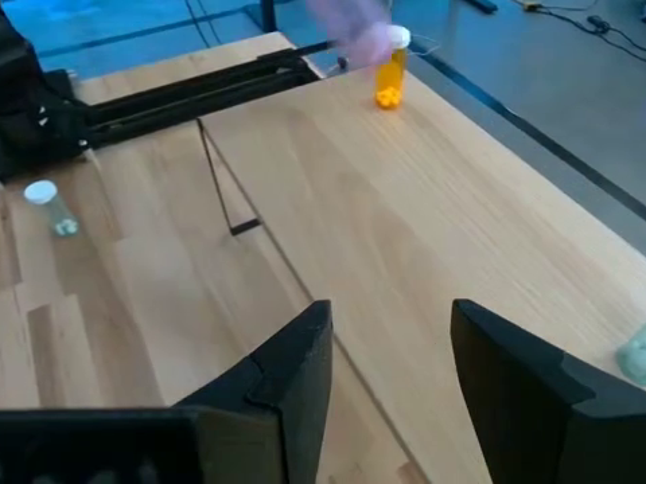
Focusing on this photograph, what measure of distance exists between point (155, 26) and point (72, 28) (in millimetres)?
463

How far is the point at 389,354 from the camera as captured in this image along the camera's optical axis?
0.227 metres

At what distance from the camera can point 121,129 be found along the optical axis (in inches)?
23.02

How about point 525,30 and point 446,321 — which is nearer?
point 446,321

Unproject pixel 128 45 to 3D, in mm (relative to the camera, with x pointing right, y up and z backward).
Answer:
(-1073, 1094, -2492)

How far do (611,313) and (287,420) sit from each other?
0.240 metres

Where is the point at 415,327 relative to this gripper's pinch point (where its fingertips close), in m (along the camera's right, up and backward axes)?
(0.032, -0.028, -0.128)

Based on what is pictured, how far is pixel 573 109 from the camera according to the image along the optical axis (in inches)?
78.78

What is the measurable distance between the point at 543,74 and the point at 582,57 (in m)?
0.334

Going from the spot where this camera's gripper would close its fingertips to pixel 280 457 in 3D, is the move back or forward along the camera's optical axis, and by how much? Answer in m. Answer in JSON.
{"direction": "back", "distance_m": 0.048}

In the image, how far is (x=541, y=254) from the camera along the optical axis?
10.27 inches

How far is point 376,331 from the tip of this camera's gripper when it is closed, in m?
0.131

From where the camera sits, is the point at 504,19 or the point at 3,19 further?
the point at 504,19

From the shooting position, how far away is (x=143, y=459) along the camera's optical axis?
0.037m

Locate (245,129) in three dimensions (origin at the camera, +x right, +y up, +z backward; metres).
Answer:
(-0.061, 0.090, -0.356)

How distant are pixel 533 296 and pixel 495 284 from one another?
22mm

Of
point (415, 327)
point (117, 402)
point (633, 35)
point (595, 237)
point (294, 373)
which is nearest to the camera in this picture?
point (294, 373)

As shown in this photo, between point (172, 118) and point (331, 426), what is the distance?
45.7 centimetres

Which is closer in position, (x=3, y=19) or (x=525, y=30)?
(x=3, y=19)

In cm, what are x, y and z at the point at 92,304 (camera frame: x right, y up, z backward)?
(-21.9, -6.0, -43.0)

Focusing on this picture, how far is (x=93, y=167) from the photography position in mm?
559

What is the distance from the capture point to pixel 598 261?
255 mm

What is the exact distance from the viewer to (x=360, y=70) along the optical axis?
411 millimetres

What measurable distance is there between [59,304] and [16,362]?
0.060 m

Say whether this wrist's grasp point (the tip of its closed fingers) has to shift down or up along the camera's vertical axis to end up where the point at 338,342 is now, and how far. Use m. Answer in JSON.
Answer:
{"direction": "down", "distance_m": 0.035}

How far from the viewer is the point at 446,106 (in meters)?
0.367

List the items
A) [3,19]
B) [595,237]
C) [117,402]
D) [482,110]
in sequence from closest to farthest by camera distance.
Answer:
[595,237], [117,402], [3,19], [482,110]
